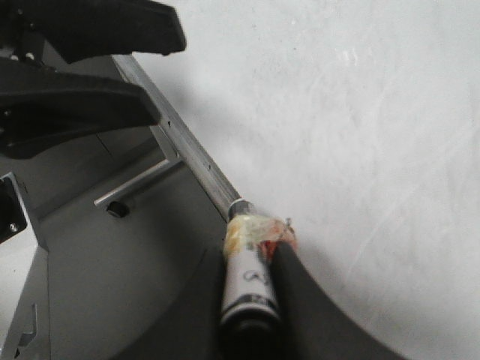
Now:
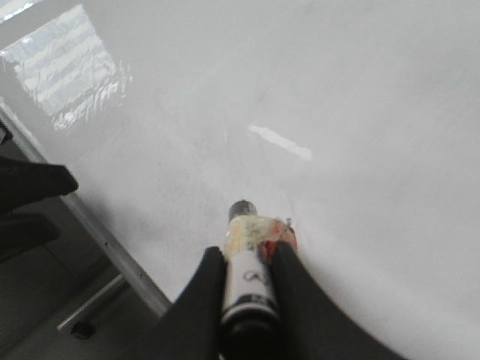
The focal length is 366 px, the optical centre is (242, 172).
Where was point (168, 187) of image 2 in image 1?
[262, 60]
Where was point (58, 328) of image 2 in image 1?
[95, 203]
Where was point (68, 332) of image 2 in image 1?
[104, 209]
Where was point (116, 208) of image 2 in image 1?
[186, 82]
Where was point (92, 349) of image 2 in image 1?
[125, 227]
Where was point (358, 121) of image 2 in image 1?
out of view
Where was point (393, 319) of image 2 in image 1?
out of view
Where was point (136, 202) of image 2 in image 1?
[214, 78]
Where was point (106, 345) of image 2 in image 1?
[139, 227]
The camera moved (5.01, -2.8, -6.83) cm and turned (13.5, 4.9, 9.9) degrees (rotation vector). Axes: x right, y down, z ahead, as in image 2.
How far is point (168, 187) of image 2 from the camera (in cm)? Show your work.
Same point in image 1: (262, 60)
Lens distortion: small
With the camera's turn undone = (262, 60) rotated by (-13.5, -4.9, -9.9) degrees = (219, 150)
Shift in x = 219 − 168 = 51 px
Pixels from centre = 219 − 242 = -23 px
Depth = (focal length × move right − pixels from centre × move ahead) ÷ shift = (366 × 5.01 − (-23) × (-6.83)) ÷ 51 = (1833.66 − 157.09) ÷ 51 = 1676.57 ÷ 51 = 32.9 cm
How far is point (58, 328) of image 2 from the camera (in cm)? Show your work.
Same point in image 1: (95, 203)
Lens distortion: small
With the camera's turn undone = (95, 203) rotated by (-13.5, -4.9, -9.9) degrees = (63, 327)
Shift in x = 63 − 58 = 5 px, too small to triangulate
Estimated depth ≈ 130.5 cm
